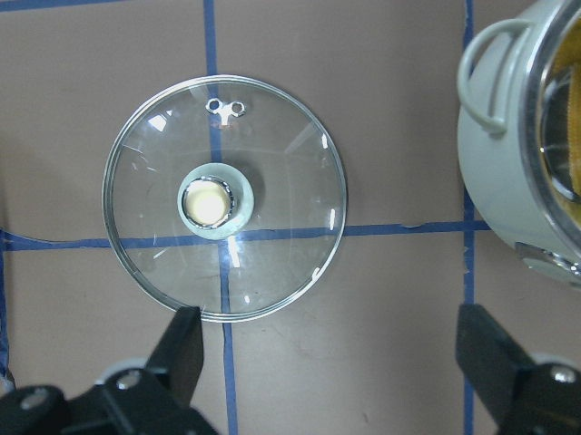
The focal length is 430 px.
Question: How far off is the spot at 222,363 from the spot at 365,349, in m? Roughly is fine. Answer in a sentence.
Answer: In the real scene, the spot at 365,349 and the spot at 222,363 are separated by 0.14 m, point to point.

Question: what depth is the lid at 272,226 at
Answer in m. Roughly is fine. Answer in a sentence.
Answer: Relative to the camera, the lid at 272,226 sits at a depth of 0.41 m.

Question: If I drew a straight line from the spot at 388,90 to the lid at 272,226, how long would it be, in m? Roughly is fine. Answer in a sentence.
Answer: Between the spot at 388,90 and the lid at 272,226, the distance is 0.17 m.

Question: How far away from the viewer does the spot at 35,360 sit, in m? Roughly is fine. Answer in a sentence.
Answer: The spot at 35,360 lies at roughly 0.44 m from the camera.

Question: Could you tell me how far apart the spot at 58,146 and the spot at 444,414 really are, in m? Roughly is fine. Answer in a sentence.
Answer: Taking depth into account, the spot at 58,146 and the spot at 444,414 are 0.46 m apart.

